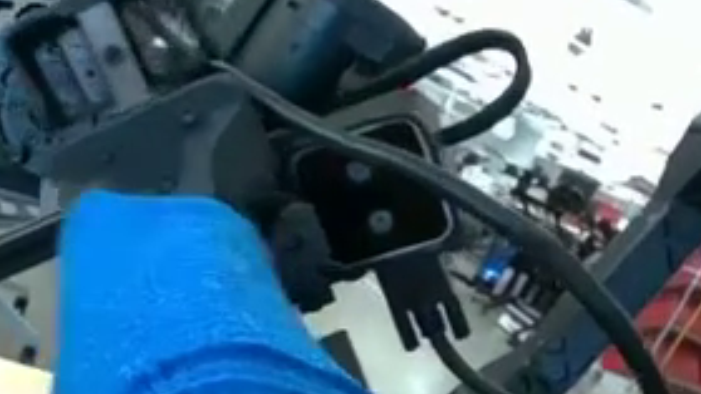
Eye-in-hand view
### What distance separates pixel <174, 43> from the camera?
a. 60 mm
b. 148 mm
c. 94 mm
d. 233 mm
d

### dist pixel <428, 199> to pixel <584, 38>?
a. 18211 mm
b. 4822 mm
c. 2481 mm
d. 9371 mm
b

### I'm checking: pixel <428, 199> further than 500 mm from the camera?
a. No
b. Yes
a

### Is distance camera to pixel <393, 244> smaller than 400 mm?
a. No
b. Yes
b

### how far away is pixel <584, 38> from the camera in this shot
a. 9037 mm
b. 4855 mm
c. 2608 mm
b

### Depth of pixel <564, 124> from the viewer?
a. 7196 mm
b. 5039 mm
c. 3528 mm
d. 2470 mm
b

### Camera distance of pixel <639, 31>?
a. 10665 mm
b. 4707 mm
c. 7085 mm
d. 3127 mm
b

